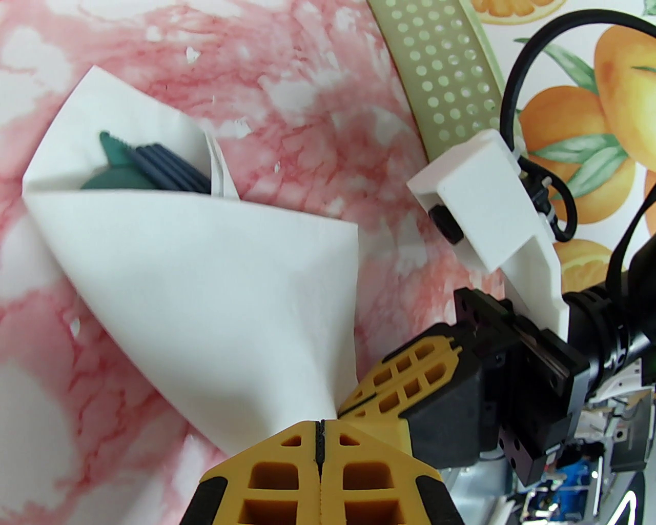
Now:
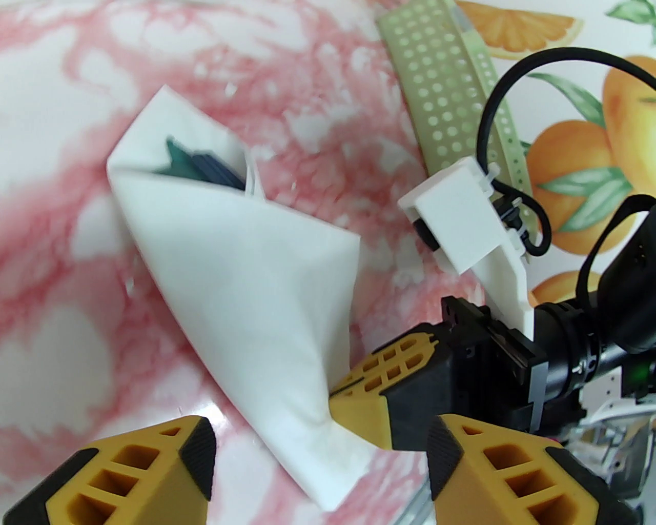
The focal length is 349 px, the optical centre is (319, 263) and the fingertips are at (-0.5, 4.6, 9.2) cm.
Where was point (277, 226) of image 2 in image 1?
[256, 230]
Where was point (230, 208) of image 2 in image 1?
[194, 216]
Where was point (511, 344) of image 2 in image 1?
[544, 347]
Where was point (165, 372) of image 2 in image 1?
[136, 428]
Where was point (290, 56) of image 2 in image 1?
[265, 14]
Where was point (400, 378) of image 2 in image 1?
[421, 396]
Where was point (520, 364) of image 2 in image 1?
[558, 372]
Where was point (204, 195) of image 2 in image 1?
[157, 204]
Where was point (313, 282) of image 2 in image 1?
[308, 291]
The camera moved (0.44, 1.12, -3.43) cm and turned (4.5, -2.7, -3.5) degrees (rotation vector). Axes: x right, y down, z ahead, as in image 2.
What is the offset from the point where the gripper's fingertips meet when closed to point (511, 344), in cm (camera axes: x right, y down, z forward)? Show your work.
Same point in image 1: (544, 347)
Lens distortion: too large to triangulate
Depth ≈ 14.0 cm
Right of the camera ≈ 9.0 cm
Down from the camera ≈ 3.8 cm
Offset = (right, down, depth) - fingertips = (9.0, 3.8, 14.0) - (-0.5, 4.6, 9.2) = (9.5, -0.8, 4.8) cm
Between the fingers? no
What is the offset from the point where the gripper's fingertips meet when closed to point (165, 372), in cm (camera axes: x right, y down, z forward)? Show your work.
Same point in image 1: (136, 428)
Lens distortion: too large to triangulate
Depth ≈ 11.5 cm
Right of the camera ≈ -5.7 cm
Down from the camera ≈ 4.0 cm
Offset = (right, down, depth) - fingertips = (-5.7, 4.0, 11.5) - (-0.5, 4.6, 9.2) = (-5.2, -0.6, 2.3) cm
Between the fingers? no
